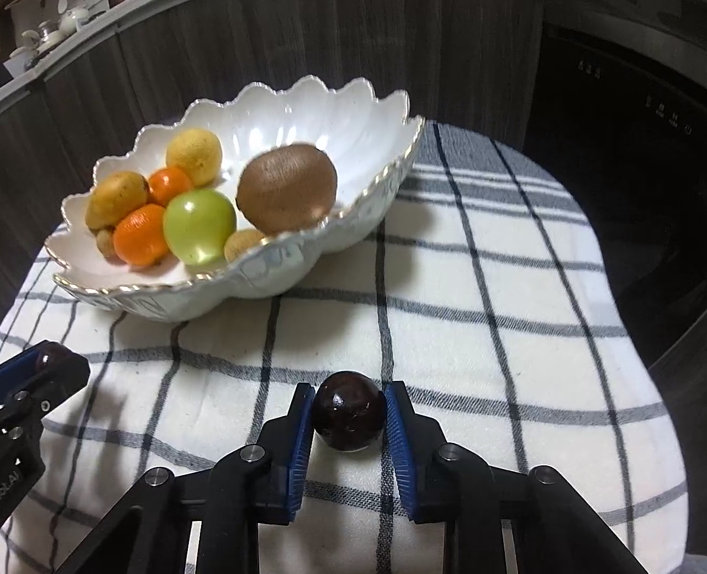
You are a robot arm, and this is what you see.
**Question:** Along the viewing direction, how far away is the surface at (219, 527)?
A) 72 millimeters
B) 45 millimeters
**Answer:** B

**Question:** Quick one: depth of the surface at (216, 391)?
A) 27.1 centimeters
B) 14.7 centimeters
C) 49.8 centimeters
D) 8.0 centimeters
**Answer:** B

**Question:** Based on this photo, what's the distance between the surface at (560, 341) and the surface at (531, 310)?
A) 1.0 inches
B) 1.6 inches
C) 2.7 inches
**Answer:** A

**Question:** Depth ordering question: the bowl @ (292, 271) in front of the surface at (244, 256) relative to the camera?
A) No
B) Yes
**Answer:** A

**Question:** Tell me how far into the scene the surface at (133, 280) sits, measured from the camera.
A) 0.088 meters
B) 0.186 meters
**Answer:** B

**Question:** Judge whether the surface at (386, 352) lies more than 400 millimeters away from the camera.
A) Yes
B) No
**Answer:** B

